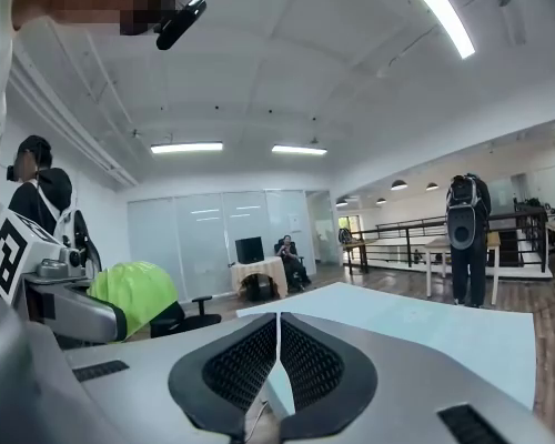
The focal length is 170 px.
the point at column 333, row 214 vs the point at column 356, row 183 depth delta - 0.64 meters
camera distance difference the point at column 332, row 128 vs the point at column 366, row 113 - 0.56 meters
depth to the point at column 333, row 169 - 4.64 meters
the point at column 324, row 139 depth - 3.98 meters
